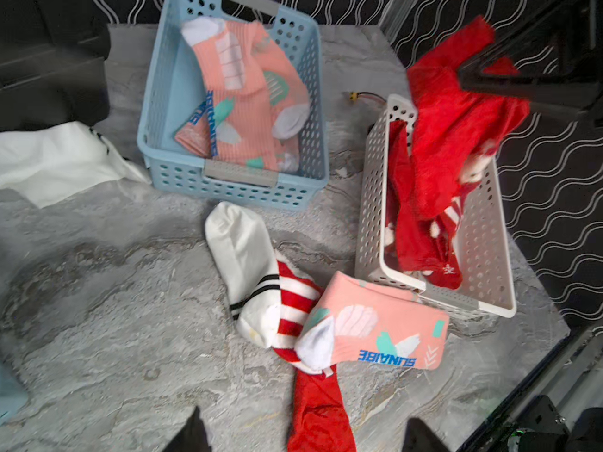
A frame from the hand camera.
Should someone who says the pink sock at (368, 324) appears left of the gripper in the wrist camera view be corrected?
yes
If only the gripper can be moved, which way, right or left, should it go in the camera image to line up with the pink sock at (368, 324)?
right
